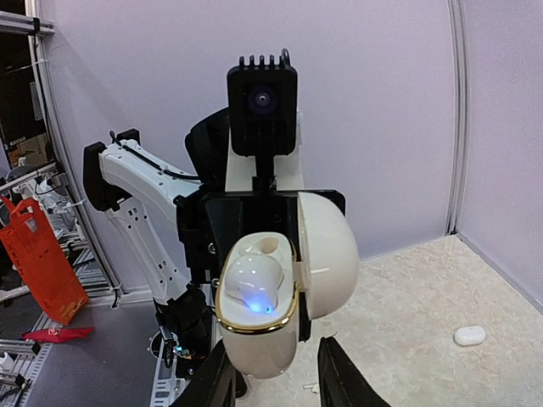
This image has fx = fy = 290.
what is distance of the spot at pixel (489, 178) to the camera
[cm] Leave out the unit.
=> 61
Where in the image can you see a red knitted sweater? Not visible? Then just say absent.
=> absent
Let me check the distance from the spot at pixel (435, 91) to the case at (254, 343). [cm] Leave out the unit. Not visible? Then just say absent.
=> 78
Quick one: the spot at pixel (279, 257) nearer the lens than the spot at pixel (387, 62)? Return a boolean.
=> true
